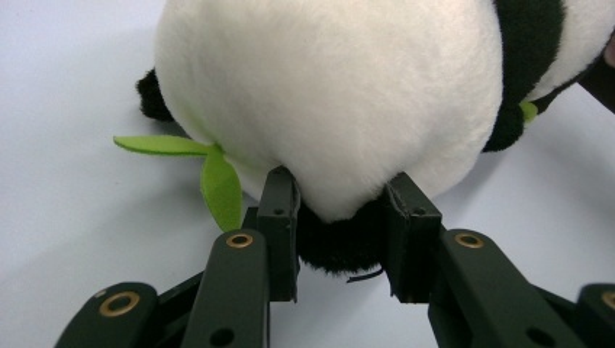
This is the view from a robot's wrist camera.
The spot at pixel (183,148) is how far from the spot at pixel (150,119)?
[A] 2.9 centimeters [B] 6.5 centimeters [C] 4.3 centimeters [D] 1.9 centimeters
[B] 6.5 centimeters
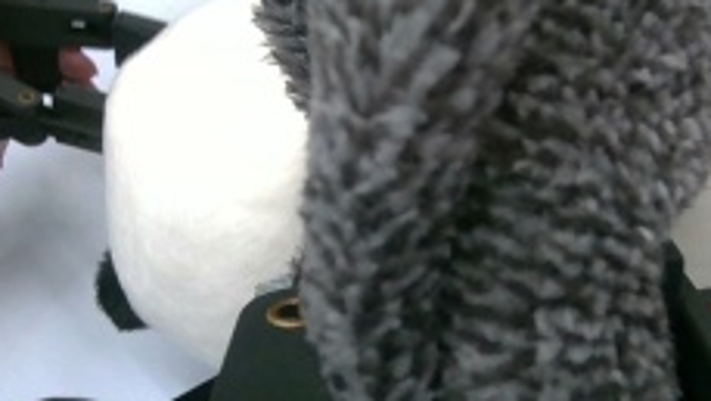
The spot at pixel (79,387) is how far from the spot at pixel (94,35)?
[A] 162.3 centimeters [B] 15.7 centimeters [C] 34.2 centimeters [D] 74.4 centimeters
[B] 15.7 centimeters
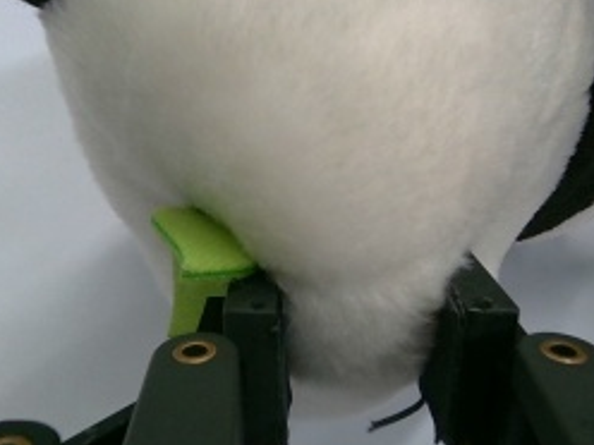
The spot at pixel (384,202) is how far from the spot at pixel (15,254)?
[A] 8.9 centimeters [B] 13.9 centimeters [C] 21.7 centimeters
[B] 13.9 centimeters
